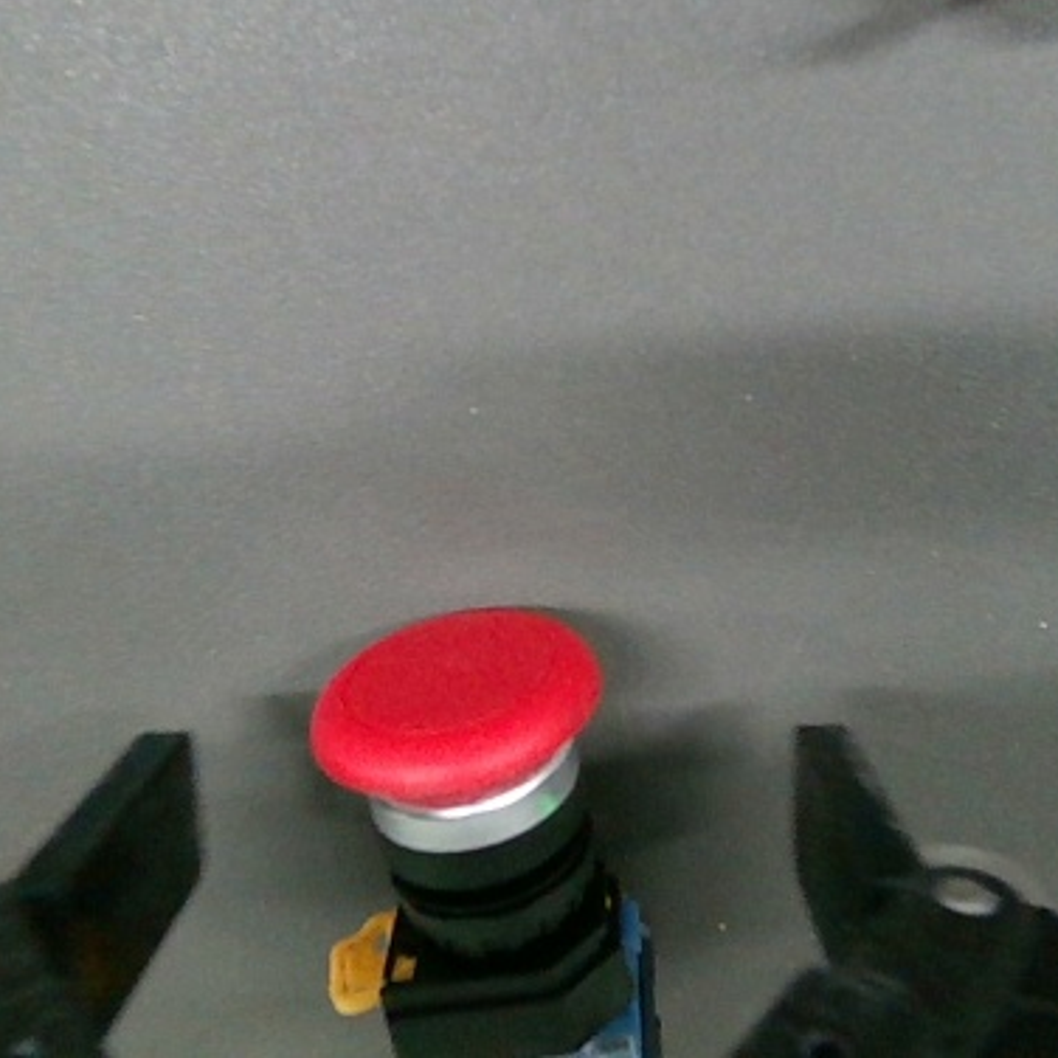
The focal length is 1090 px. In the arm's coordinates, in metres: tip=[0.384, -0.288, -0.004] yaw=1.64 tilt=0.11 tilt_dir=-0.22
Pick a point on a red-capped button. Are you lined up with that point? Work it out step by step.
Red-capped button: at (462, 789)
Spot straight below the gripper: (500, 807)
Gap right in the picture ≈ -0.001 m
Gap up in the picture ≈ 0.020 m
Picture right, in the arm's axes = (cos(yaw), sin(yaw)) = (cos(1.64), sin(1.64)) = (-0.069, 0.998)
Picture up, in the arm's axes = (-sin(yaw), cos(yaw)) = (-0.998, -0.069)
Move = gap right × picture right + gap up × picture up = -0.001 × (-0.069, 0.998) + 0.020 × (-0.998, -0.069) = (-0.020, -0.002) m
Target = tip + move = (0.384, -0.288) + (-0.020, -0.002) = (0.364, -0.290) m
Length of the move = √((-0.020)² + (-0.002)²) = 0.02010 m
Lined up (within 0.02 m)? 0.02010 ≥ 0.02, so no
